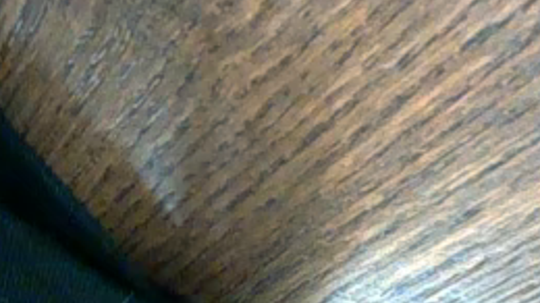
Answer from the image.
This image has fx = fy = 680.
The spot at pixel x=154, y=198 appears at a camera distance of 7 centimeters.
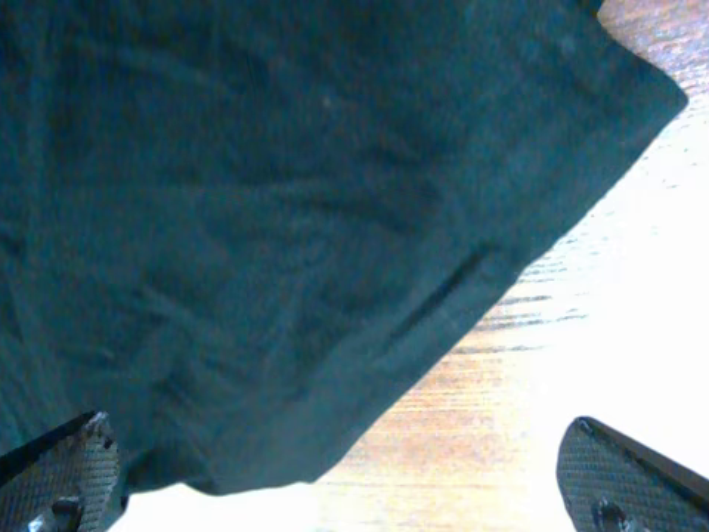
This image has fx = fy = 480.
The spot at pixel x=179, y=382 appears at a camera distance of 23 centimeters.
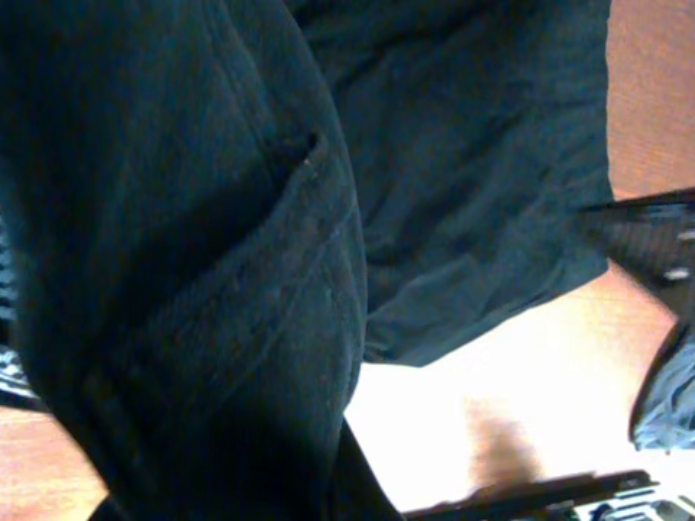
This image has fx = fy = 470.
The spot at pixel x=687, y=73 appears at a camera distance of 41 centimeters.
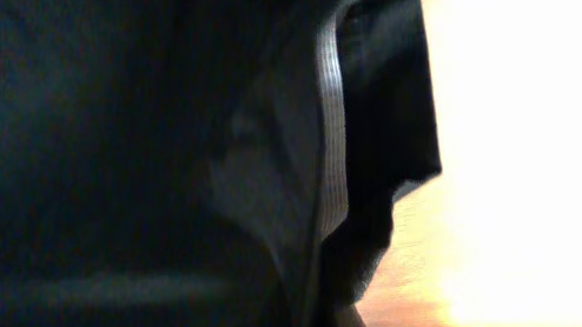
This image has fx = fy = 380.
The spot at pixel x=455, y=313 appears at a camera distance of 23 centimeters.
